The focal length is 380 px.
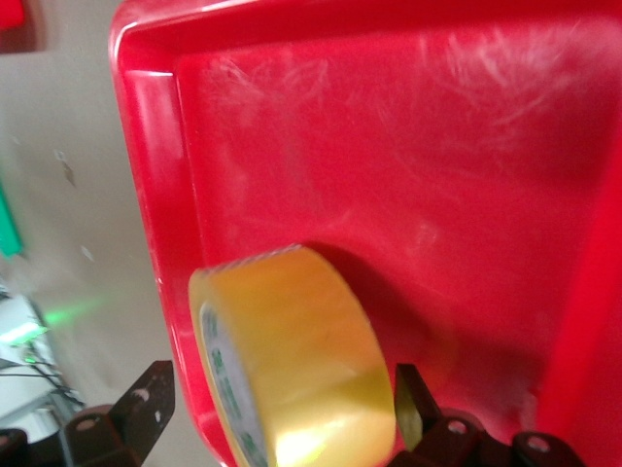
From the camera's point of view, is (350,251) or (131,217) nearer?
(350,251)

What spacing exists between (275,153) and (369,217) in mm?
61

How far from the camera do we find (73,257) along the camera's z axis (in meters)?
0.558

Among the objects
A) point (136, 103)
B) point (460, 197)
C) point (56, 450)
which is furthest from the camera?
point (136, 103)

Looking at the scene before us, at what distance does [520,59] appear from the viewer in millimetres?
107

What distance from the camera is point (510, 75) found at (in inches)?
4.32

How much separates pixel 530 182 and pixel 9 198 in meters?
0.974

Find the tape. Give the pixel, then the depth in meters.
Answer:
[302,360], 0.133 meters

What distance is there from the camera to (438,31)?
118 mm

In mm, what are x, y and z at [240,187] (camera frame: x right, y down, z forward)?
(-42, -28, 218)

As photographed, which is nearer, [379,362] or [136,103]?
[379,362]

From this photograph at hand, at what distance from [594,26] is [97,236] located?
48.2 cm

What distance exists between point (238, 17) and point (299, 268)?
10.7 centimetres

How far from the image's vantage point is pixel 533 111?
0.357 feet

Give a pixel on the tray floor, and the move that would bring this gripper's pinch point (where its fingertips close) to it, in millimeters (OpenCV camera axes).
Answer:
(389, 147), offset (40, -93, -19)

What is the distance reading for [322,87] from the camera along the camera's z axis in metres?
0.157

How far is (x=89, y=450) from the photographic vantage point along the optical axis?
9.6 cm

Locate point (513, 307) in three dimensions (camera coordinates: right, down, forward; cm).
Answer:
(7.0, 2.6, 13.1)

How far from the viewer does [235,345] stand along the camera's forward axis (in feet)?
0.442
